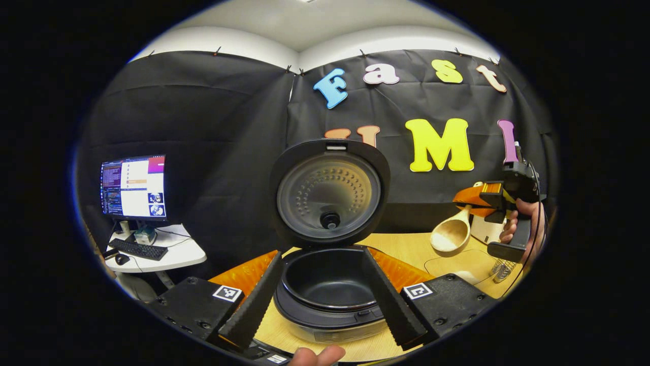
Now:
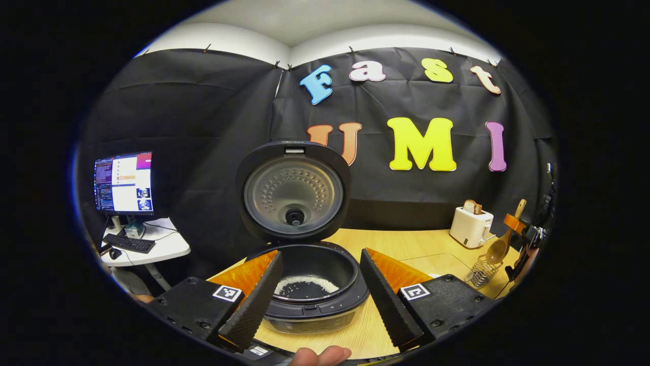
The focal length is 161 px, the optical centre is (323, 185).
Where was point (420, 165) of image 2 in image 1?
[440, 166]
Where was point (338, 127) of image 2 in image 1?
[356, 130]
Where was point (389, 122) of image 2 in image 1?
[407, 124]
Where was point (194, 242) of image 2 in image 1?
[209, 249]
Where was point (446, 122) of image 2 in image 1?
[462, 122]
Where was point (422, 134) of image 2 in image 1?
[440, 135]
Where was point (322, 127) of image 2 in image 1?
[340, 131]
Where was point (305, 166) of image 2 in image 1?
[344, 165]
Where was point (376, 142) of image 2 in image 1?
[394, 145]
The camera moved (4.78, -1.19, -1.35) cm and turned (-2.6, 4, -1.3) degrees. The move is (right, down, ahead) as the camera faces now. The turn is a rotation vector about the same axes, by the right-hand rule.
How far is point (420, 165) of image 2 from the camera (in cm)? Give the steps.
Same point in image 1: (440, 166)
Lens distortion: too large to triangulate
Depth ≈ 62.9 cm
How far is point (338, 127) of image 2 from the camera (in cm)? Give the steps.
Same point in image 1: (356, 130)
Lens distortion: too large to triangulate
Depth ≈ 81.9 cm
